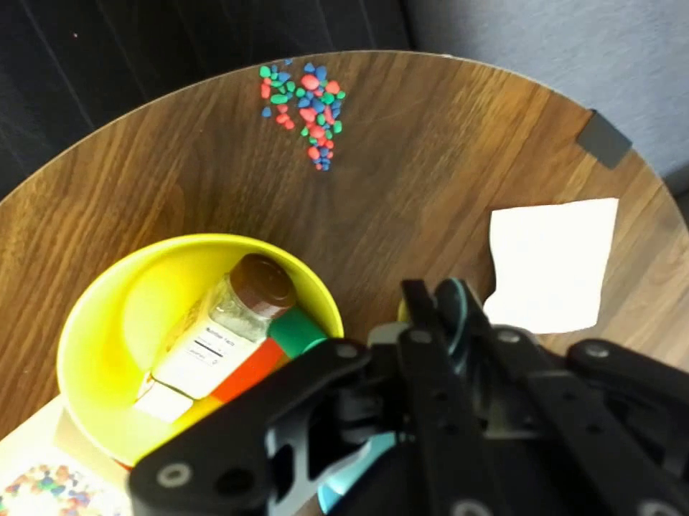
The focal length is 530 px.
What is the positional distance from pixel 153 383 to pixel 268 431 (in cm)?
28.5

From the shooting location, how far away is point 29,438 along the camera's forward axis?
34.5 centimetres

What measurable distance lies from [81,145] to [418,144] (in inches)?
8.92

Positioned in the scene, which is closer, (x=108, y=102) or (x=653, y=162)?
(x=108, y=102)

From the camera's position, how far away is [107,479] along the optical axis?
13.69 inches

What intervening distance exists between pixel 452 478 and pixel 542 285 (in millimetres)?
421

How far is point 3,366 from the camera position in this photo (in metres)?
0.358

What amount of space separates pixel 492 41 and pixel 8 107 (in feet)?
3.368

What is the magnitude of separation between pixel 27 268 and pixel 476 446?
344 mm

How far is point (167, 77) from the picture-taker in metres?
1.201

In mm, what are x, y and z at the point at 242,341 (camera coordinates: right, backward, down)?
(-64, -331, 53)

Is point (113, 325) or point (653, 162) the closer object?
point (113, 325)

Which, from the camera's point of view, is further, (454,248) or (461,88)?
(454,248)

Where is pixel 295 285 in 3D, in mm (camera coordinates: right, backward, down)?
(-32, -346, 18)

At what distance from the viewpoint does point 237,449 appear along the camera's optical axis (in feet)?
0.292

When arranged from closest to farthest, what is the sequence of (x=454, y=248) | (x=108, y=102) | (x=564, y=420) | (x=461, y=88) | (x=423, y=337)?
(x=564, y=420), (x=423, y=337), (x=461, y=88), (x=454, y=248), (x=108, y=102)

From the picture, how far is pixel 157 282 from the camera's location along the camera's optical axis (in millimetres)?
362

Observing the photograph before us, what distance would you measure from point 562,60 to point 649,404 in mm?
1181

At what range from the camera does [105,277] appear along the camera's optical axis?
0.293 m

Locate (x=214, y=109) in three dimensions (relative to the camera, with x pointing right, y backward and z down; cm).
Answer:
(-8.4, -33.8, -9.6)

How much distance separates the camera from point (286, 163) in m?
0.364

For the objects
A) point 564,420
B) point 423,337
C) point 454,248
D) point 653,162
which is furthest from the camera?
point 653,162

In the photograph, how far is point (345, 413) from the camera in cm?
12.0
